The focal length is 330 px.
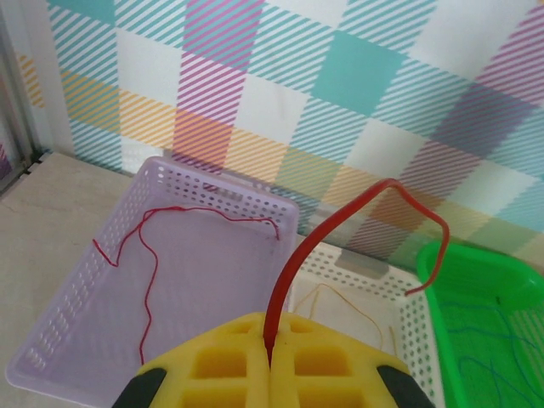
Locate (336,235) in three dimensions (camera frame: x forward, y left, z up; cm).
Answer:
(62.6, -12.9, -5.6)

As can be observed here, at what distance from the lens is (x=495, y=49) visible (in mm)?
365

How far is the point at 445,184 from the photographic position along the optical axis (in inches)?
19.89

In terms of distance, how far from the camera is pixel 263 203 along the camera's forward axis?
54.9 cm

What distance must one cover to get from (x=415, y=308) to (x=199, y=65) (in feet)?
1.539

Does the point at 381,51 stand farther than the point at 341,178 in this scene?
No

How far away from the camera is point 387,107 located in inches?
17.10

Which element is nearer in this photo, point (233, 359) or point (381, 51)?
point (233, 359)

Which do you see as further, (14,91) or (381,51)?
(14,91)

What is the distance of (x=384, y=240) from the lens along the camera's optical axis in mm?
615

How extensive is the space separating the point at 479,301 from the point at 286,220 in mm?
403

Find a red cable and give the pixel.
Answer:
(340, 212)

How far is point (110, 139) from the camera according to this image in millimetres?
556

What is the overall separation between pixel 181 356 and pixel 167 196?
53.0 centimetres

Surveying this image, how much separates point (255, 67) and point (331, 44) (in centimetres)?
9.9

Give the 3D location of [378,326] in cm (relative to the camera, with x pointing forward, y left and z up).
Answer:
(53.1, -17.8, -19.5)

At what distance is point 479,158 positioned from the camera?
463 millimetres

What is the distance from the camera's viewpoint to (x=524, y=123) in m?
0.418
